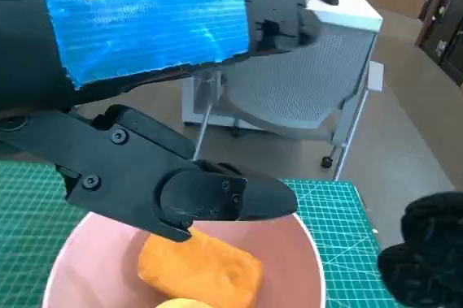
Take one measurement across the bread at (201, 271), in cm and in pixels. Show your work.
Actual size: about 10.9 cm
Edges: (143, 245), (256, 296)
Apparent size = sqrt((256 - 143)^2 + (296 - 245)^2) = 124 px
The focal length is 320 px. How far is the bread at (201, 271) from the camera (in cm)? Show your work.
Distance = focal length * actual size / apparent size = 320 * 10.9 / 124 = 28.1 cm
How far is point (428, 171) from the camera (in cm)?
178.2
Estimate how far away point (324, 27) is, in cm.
80.4
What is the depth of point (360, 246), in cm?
38.2
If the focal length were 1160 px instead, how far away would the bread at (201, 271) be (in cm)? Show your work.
Distance = focal length * actual size / apparent size = 1160 * 10.9 / 124 = 102.0 cm
